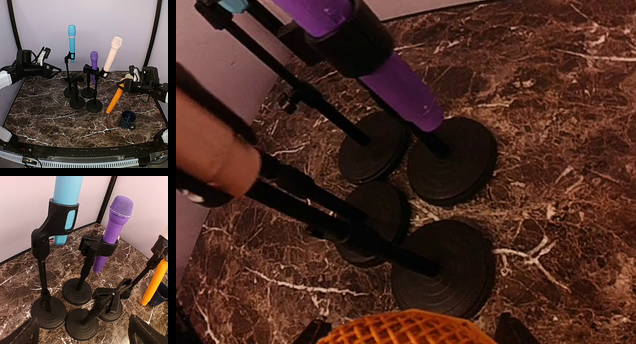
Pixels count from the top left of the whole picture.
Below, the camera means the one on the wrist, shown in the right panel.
Operator: What is the depth value of point [277, 247]?
Robot: 512 mm
Operator: Which is nearer to us in this shot, point [545, 182] or point [631, 237]?
Robot: point [631, 237]
Operator: What is the distance between the camera and point [407, 203]?
Robot: 408 mm
Operator: Tell me the distance from the viewpoint to point [522, 134].
Robot: 363 mm
Operator: How far is point [448, 241] from where the picture was taken?
Robot: 337 mm
